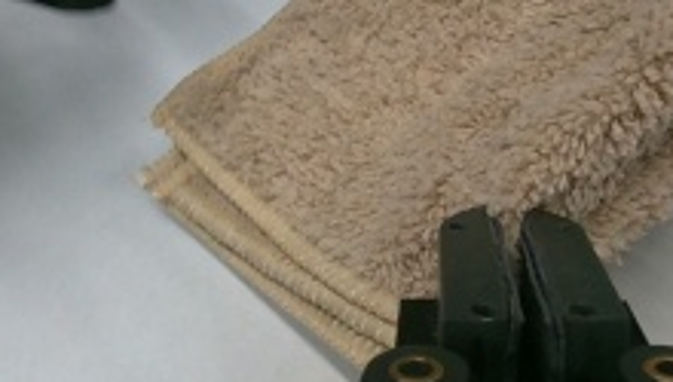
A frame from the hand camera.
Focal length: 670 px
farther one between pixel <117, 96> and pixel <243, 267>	Pixel <117, 96>.
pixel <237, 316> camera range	166 millimetres.
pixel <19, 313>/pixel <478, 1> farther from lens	Pixel <19, 313>.
